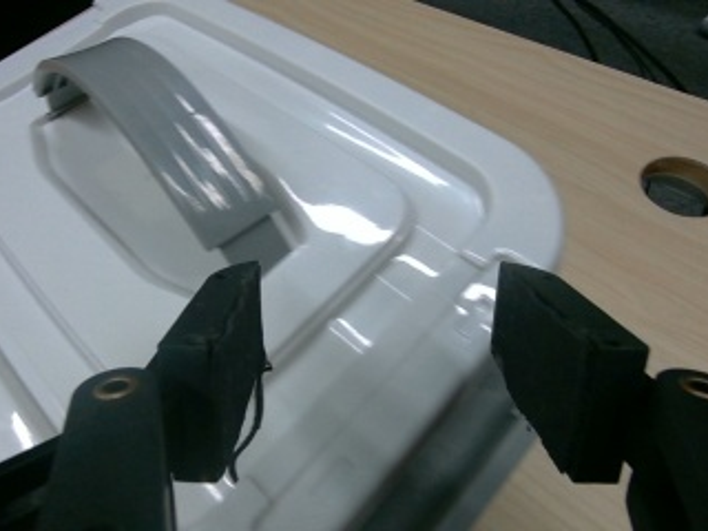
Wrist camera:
Tell me how far it is between the spot at pixel x=268, y=116 and the spot at pixel x=178, y=361. [centimeters] Return JSON.
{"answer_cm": 14.0}
40 cm — is the spot at pixel x=268, y=116 closer than that to the camera? Return JSON.
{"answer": true}
Please report the distance between the lens and the spot at pixel x=651, y=109. [centimeters] Return JSON.
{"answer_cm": 34.4}
